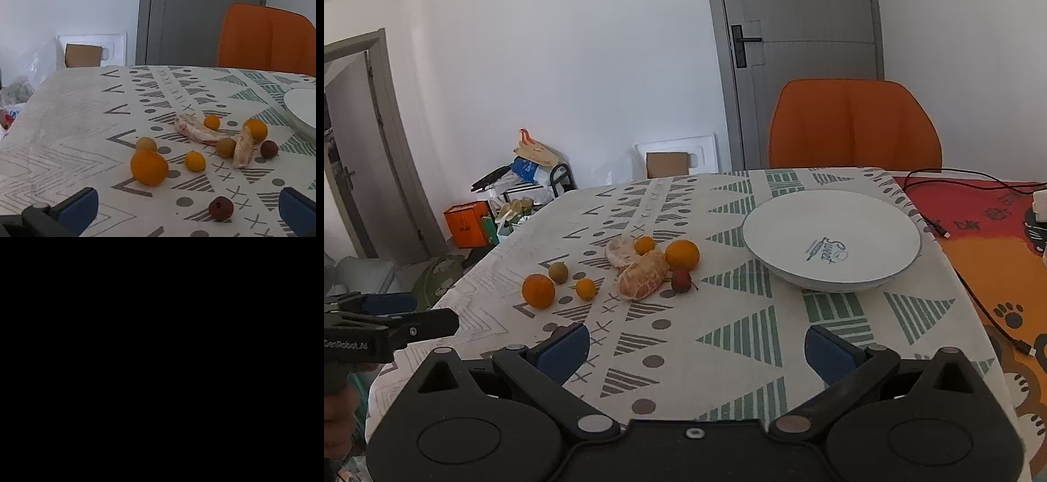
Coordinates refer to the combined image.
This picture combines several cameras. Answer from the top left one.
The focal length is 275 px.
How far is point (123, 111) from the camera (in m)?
0.42
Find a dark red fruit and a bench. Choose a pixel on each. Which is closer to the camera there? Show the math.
Dark red fruit: at (221, 209), depth ≈ 25.8 cm
Bench: at (53, 144), depth ≈ 32.8 cm
Compare the depths: 25.8 < 32.8
Closer: dark red fruit
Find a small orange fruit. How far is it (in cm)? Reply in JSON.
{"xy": [212, 122], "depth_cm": 40.5}
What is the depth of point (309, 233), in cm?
7.4
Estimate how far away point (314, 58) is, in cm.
94.0
